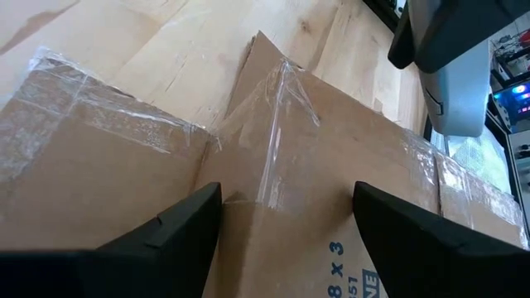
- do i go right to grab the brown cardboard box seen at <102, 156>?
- No.
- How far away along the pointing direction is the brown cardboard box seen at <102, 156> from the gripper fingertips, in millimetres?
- 39 mm.
